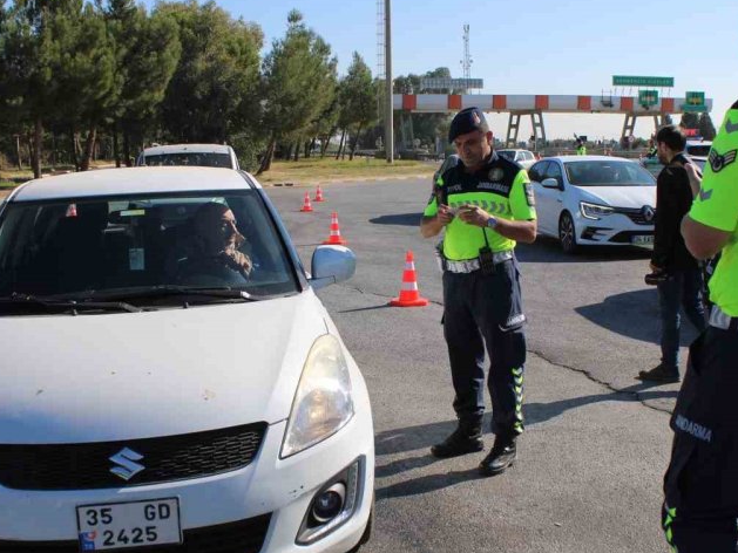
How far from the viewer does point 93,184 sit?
4917mm

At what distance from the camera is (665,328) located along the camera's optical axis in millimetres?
6490

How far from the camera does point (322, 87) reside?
56.1 metres

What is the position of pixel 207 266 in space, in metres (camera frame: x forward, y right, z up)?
(4.37, -0.80, 0.05)

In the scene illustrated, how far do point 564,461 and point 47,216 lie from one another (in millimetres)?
3073

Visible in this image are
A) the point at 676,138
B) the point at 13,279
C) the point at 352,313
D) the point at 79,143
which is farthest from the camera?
the point at 79,143

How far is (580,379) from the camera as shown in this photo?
665 cm

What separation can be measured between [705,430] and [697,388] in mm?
128

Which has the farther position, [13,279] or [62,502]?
[13,279]

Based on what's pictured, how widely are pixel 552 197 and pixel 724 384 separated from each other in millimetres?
12882

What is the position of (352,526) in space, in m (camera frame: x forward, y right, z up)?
(3.28, -0.06, -0.94)

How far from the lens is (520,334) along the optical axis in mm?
4695

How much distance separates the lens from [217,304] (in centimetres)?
403

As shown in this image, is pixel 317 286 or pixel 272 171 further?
pixel 272 171

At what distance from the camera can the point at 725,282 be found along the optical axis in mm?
2542

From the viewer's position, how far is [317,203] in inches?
1051

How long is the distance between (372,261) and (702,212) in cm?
1107

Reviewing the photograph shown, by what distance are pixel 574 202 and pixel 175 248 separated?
34.4ft

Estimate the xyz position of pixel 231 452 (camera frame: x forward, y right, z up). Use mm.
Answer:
(3055, -477, -615)

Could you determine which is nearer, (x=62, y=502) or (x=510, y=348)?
(x=62, y=502)

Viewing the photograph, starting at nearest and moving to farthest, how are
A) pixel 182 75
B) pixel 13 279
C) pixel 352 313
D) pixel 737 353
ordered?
pixel 737 353
pixel 13 279
pixel 352 313
pixel 182 75

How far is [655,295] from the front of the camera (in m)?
10.2

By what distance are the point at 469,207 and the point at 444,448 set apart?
1.39 metres
